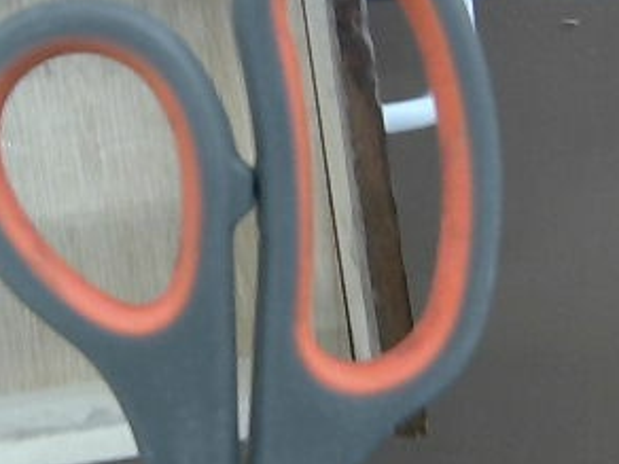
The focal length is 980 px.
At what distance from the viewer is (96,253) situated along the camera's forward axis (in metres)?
0.30

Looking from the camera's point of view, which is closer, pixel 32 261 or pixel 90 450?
pixel 32 261

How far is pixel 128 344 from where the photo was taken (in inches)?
5.75

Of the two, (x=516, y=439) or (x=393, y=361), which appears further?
(x=516, y=439)

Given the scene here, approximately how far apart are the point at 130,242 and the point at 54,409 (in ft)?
0.18

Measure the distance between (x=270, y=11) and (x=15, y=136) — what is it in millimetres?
172

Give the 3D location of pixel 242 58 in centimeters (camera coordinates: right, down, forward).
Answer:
(-1.0, -2.6, 14.5)

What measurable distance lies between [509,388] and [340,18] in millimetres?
234

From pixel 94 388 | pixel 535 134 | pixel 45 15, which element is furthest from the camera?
pixel 535 134

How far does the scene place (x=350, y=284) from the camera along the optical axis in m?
0.26

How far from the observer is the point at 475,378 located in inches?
16.83

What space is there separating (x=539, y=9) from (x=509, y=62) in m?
0.02

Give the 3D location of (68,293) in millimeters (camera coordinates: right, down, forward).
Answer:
(-36, 9, 145)

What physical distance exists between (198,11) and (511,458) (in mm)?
241

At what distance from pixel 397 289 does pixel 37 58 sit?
0.13 meters

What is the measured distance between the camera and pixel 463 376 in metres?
0.43

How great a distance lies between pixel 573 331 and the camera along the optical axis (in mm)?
426

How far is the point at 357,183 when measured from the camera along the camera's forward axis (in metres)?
0.25

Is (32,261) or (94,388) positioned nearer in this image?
(32,261)

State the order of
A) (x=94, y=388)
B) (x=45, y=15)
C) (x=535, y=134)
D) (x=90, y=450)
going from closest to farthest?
(x=45, y=15)
(x=90, y=450)
(x=94, y=388)
(x=535, y=134)

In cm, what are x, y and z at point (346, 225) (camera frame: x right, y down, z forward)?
(0.9, -0.2, 25.5)

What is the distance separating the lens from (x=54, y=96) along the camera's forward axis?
0.29 meters

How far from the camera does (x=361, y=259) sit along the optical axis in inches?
9.94
